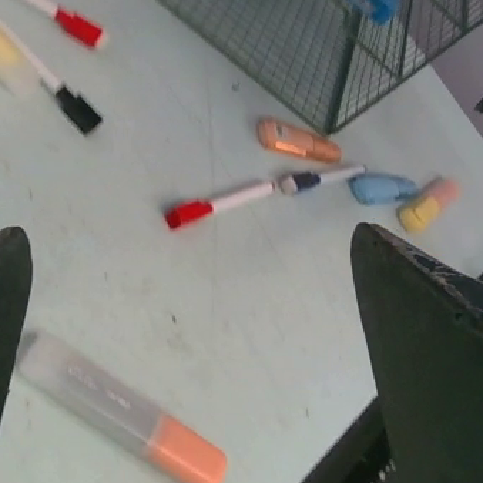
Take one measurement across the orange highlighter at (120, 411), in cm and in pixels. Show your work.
Actual size ≈ 2.4 cm
Opposite edges: (106, 434), (134, 391)
Size in the image = sqrt((134 - 106)^2 + (434 - 391)^2) = 51 px
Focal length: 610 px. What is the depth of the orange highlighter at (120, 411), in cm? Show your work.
Depth = focal length * actual size / size in the image = 610 * 2.4 / 51 = 28.7 cm
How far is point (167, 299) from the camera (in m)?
0.365
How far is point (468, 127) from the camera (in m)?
0.730
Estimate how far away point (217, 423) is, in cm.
34.3
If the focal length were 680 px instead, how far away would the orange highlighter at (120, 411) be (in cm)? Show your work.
Depth = focal length * actual size / size in the image = 680 * 2.4 / 51 = 32.0 cm
